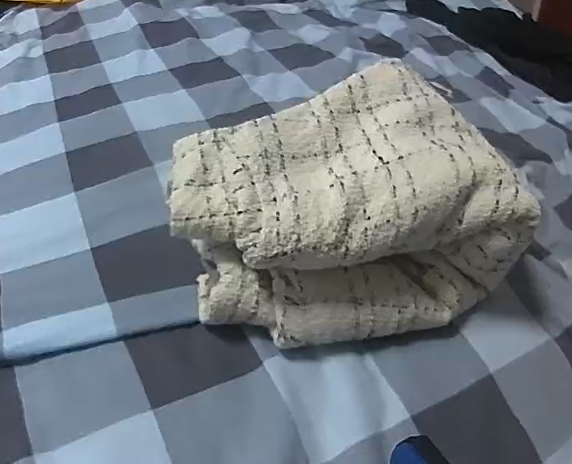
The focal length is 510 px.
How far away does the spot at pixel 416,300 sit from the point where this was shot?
13.5 in
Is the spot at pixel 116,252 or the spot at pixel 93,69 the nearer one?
The spot at pixel 116,252
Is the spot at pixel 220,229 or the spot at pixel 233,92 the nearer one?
The spot at pixel 220,229
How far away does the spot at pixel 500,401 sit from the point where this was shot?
12.6 in
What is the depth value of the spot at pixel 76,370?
11.8 in
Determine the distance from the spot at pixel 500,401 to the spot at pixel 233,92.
17.8 in
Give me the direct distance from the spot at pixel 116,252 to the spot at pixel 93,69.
15.0 in
